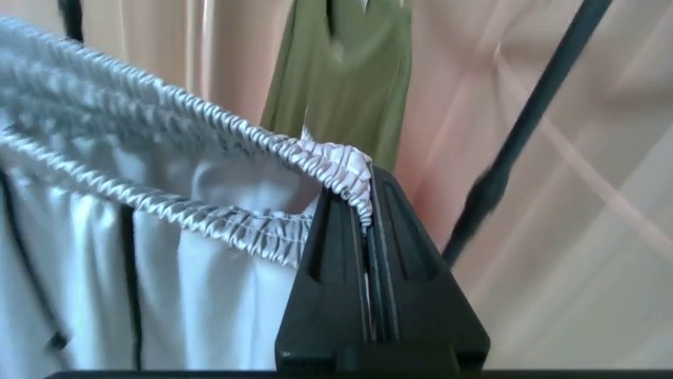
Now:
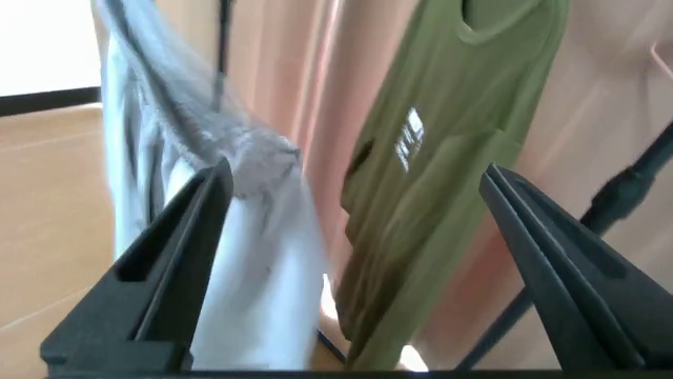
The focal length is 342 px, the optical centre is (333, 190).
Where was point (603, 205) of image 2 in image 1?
[472, 207]
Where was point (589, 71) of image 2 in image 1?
[453, 72]
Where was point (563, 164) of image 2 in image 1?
[442, 158]
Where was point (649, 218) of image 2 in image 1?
[514, 198]
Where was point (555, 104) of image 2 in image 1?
[429, 104]
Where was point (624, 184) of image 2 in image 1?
[485, 187]
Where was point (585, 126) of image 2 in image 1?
[456, 123]
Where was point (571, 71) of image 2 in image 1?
[438, 73]
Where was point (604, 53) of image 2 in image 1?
[462, 56]
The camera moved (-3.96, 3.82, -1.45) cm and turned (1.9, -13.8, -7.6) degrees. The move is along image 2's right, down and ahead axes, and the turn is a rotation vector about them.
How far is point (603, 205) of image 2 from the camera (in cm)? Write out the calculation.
Match in image 1: (472, 207)
Lens distortion: small
With the camera's turn undone = (472, 207) rotated by (-1.9, 13.8, 7.6) degrees = (576, 249)
Parallax in y = 249 - 205 = 44 px
Pixels from centre = 249 - 190 = 59 px
Depth = (focal length * move down - pixels from centre * move ahead) / parallax = (342 * 3.82 - 59 * (-1.45)) / 44 = (1306.44 - (-85.55)) / 44 = 1391.99 / 44 = 31.6 cm
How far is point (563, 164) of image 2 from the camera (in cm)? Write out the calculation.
Match in image 1: (442, 158)
Lens distortion: small
With the camera's turn undone = (442, 158) rotated by (-1.9, 13.8, 7.6) degrees = (545, 189)
Parallax in y = 189 - 164 = 25 px
Pixels from centre = 189 - 190 = -1 px
Depth = (focal length * move down - pixels from centre * move ahead) / parallax = (342 * 3.82 - (-1) * (-1.45)) / 25 = (1306.44 - 1.45) / 25 = 1304.99 / 25 = 52.2 cm
